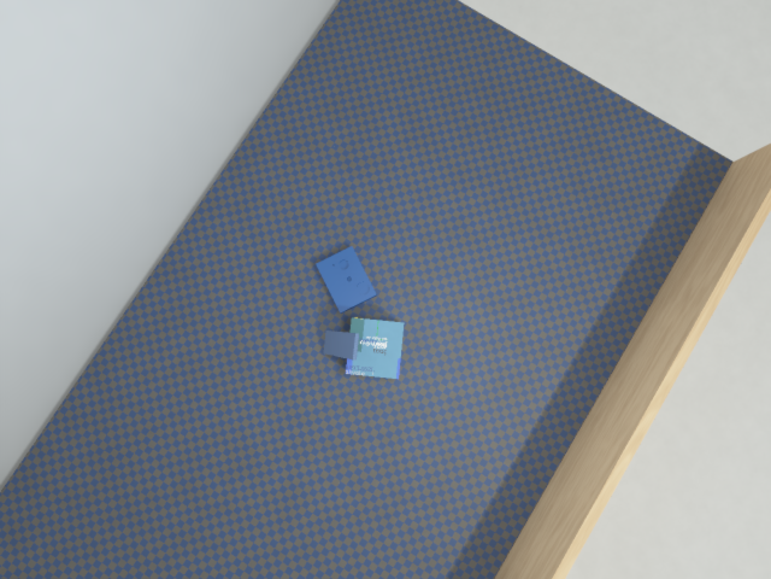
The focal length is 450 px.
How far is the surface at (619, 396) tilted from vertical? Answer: approx. 0°
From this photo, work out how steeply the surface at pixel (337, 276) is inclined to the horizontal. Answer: approx. 1°
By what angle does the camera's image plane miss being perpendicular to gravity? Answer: approx. 6°
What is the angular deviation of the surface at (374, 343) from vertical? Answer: approx. 90°
